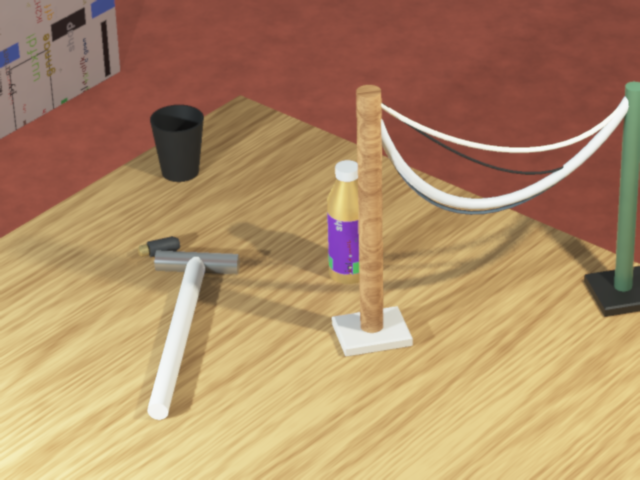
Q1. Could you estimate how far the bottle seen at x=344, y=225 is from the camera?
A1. I'd estimate 3.08 m.

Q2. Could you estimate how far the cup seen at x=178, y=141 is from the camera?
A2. I'd say 3.30 m.

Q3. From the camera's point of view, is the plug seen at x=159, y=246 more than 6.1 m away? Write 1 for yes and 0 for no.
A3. 0

